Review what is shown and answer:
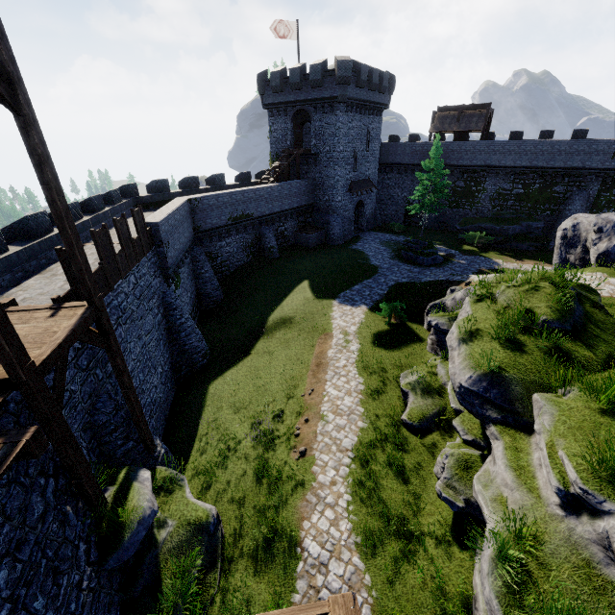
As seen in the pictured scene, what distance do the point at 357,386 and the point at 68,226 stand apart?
39.4ft

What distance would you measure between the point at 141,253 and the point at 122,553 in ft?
38.2

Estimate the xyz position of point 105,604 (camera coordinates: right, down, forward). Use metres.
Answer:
(-4.48, 6.59, 6.81)

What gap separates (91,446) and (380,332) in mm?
14402

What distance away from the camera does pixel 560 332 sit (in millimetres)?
9352

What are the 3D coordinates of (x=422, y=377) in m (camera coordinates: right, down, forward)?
(5.04, 3.06, 13.51)

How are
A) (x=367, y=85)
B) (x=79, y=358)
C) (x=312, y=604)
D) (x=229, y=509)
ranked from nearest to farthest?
(x=312, y=604), (x=79, y=358), (x=229, y=509), (x=367, y=85)

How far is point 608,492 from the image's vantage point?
17.6ft

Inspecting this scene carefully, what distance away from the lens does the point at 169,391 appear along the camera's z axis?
17.0 metres

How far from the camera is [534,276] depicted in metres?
11.6

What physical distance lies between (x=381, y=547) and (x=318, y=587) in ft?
6.49

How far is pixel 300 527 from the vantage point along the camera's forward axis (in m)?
9.25

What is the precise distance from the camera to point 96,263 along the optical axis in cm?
1338

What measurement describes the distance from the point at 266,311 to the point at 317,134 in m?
21.3

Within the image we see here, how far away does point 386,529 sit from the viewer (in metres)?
8.97

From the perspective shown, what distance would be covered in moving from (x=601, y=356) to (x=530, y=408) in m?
2.88

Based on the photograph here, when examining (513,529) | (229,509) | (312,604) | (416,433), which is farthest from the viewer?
(416,433)

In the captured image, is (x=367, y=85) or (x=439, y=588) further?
(x=367, y=85)

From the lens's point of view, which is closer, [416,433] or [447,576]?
[447,576]

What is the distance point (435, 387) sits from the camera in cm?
1307

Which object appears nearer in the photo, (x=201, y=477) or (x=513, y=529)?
(x=513, y=529)

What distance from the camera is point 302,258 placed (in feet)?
103

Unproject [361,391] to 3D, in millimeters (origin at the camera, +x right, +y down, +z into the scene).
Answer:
(2470, 3826, 13992)
